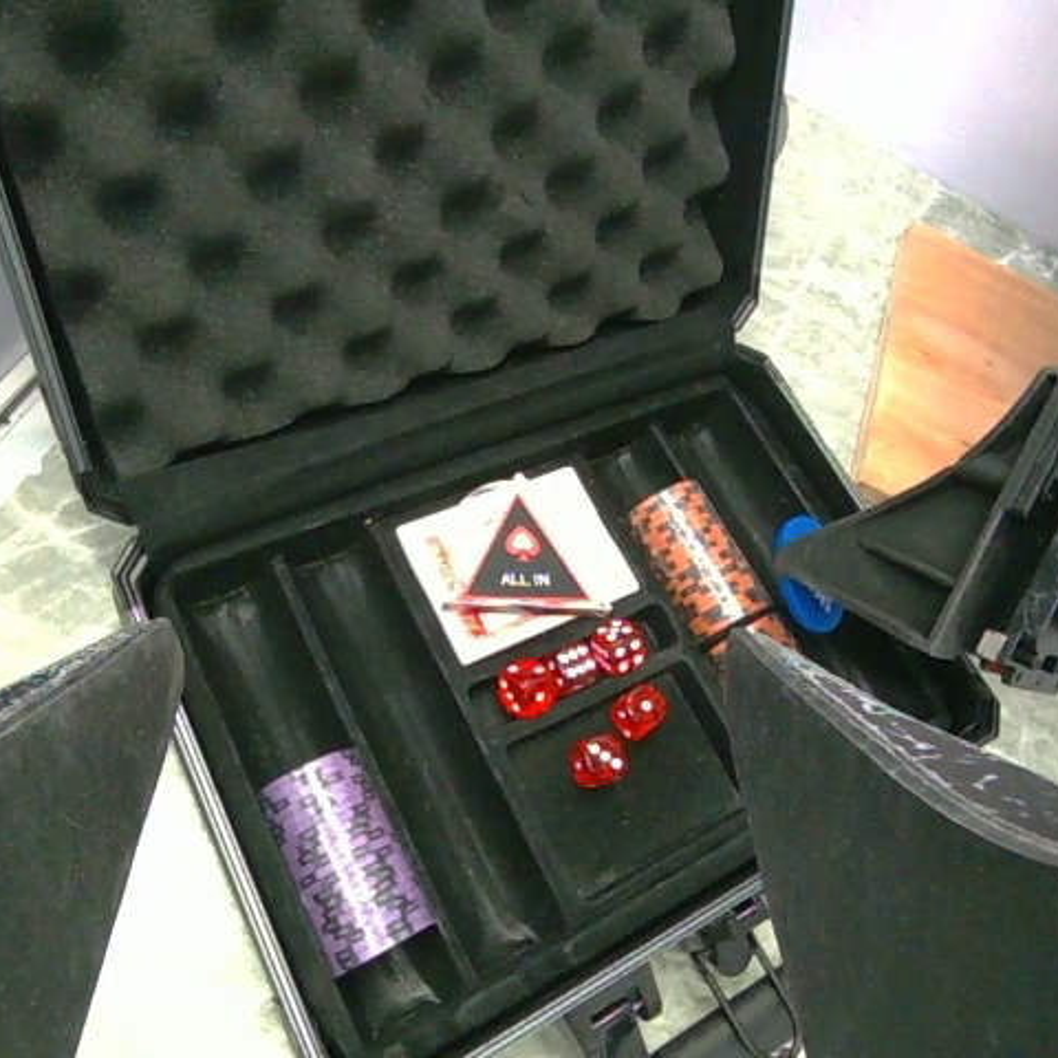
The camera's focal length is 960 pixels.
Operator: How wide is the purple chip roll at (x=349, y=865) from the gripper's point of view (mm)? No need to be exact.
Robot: about 37 millimetres
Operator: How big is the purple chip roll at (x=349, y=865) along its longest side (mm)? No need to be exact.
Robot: about 67 millimetres
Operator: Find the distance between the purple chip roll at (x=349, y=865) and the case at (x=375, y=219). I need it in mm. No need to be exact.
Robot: about 235 millimetres
